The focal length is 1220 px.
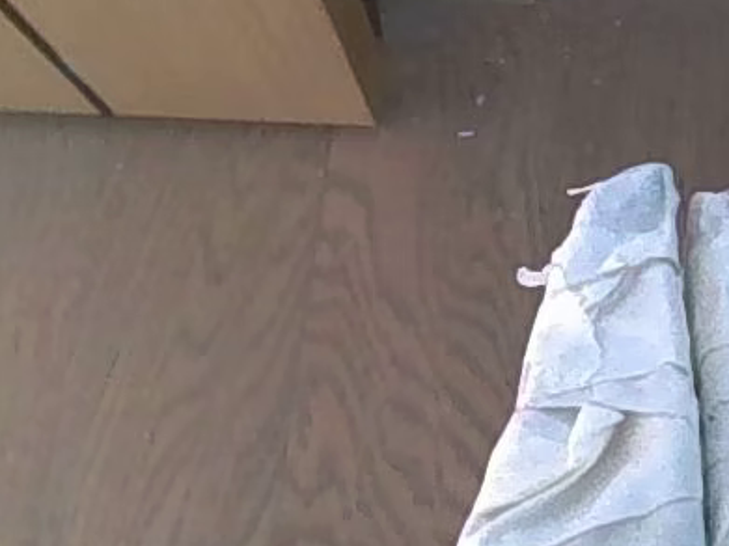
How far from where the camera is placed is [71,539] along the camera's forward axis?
701 millimetres

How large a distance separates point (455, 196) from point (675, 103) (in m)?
0.15

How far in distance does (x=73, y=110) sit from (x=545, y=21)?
285 millimetres

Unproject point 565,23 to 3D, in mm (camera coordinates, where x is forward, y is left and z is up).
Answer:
(743, -126, 155)

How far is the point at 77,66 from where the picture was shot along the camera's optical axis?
67.5cm

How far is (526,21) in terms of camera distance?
0.75 meters

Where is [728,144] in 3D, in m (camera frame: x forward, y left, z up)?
(0.707, -0.219, 0.077)

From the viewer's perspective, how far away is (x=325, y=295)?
717 mm

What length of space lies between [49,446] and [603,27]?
40.8 cm

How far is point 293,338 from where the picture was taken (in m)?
0.71

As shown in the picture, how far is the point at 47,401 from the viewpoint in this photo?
72.4 centimetres

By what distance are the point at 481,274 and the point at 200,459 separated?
0.622 feet

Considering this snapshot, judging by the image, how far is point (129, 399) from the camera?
71.7 centimetres

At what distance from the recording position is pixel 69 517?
27.73 inches

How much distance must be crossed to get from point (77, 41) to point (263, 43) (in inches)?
3.77

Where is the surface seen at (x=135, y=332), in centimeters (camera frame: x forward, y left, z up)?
(72.7, 12.8, -3.4)

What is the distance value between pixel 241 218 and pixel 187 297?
0.06 m

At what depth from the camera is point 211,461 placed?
0.70 meters
